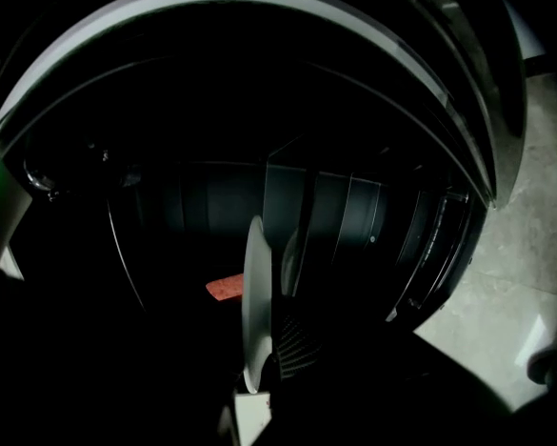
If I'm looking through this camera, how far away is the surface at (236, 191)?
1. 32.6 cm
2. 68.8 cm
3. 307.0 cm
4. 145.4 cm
1.
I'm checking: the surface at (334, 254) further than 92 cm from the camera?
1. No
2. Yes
1.
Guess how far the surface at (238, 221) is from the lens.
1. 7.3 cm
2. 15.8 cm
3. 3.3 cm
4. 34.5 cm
4.
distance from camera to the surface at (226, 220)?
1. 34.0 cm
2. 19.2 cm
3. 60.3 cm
1.
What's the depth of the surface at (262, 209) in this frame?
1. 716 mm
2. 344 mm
2.
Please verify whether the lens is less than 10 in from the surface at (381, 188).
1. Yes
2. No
2.
